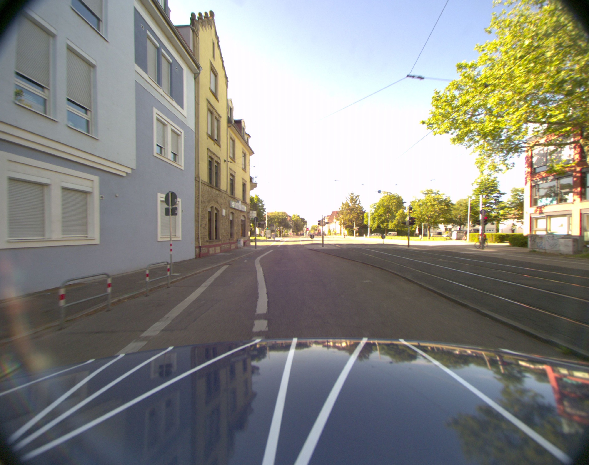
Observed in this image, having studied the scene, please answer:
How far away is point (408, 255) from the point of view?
13.7 metres

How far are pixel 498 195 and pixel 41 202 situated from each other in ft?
163

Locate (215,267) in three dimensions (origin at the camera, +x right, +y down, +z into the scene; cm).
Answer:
(-410, 167, 1056)

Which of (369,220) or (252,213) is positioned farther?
(369,220)

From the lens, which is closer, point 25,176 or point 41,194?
point 25,176

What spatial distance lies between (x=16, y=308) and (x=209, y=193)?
10889 mm

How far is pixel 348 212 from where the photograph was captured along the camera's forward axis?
7648cm

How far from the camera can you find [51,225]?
227 inches

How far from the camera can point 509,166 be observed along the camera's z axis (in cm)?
1722

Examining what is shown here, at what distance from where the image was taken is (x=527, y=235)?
19485mm

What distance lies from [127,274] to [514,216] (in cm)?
5116

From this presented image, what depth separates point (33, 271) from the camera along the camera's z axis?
17.6 ft

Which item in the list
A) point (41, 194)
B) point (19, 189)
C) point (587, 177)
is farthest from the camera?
point (587, 177)

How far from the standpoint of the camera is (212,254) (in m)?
14.9

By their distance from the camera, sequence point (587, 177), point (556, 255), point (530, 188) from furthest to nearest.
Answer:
point (530, 188)
point (587, 177)
point (556, 255)

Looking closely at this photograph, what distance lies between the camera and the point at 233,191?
1991 cm

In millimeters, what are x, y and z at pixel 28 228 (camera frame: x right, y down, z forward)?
(-6944, -162, 5370)

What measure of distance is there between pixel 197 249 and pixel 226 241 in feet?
15.3

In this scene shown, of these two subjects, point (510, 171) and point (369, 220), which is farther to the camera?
point (369, 220)

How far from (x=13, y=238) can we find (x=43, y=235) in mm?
558

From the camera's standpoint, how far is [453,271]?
26.2ft

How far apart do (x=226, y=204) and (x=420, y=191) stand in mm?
34059

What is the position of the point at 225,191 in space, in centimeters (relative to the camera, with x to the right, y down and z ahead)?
(-590, -365, 1752)
